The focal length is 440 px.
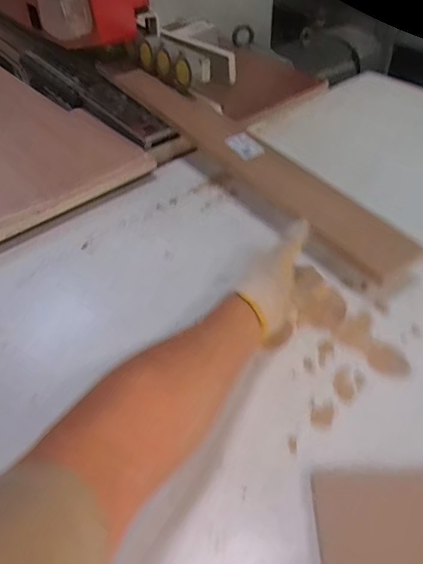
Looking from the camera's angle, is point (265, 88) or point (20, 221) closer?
point (20, 221)

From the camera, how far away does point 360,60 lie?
4.072 ft

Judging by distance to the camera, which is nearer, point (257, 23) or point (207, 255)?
point (207, 255)

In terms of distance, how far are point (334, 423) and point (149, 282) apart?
0.29m

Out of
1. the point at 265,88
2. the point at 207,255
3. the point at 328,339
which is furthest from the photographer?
the point at 265,88

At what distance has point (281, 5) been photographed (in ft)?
4.50

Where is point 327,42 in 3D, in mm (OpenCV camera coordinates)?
(319, -657, 1211)

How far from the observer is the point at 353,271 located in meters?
0.57

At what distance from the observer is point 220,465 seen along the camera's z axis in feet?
1.40

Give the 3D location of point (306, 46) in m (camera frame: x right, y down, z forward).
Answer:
(0.262, -0.647, 1.213)

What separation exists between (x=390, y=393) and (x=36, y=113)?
1149 millimetres

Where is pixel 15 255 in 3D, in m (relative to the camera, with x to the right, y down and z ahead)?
(-0.284, -0.039, 0.639)

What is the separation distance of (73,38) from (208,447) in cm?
72.9

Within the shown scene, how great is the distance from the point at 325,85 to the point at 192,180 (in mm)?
424

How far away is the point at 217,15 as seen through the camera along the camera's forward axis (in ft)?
4.35

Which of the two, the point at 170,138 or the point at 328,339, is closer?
the point at 328,339

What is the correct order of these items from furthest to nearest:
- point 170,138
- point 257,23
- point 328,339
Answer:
point 257,23 → point 170,138 → point 328,339

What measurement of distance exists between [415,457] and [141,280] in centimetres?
37.5

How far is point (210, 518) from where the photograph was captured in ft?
1.29

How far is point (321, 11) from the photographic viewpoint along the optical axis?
1.44m

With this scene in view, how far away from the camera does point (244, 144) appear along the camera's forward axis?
2.291 ft

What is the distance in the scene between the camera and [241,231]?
0.65m

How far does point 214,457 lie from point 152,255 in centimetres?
29.7
